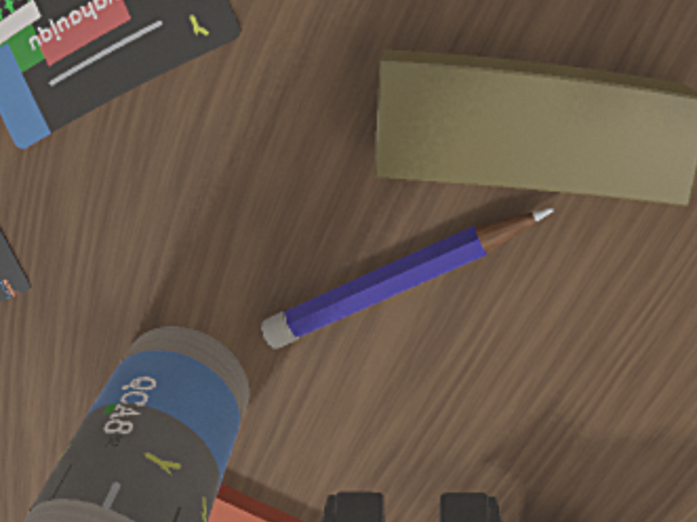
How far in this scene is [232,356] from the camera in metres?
0.226

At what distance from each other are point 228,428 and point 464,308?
0.085 meters

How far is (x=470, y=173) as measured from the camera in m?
0.166

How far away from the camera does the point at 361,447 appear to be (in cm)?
23.9

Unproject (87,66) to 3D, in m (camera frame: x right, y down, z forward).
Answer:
(-0.080, -0.060, 0.186)

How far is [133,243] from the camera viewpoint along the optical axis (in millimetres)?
212

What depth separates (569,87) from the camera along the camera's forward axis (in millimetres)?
154

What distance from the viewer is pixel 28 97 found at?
19.2 centimetres

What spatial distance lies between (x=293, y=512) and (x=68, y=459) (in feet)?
0.390

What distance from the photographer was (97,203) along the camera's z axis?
207 mm

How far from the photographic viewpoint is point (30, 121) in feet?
0.641

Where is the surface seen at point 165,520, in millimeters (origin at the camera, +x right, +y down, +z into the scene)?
(-48, 66, 157)

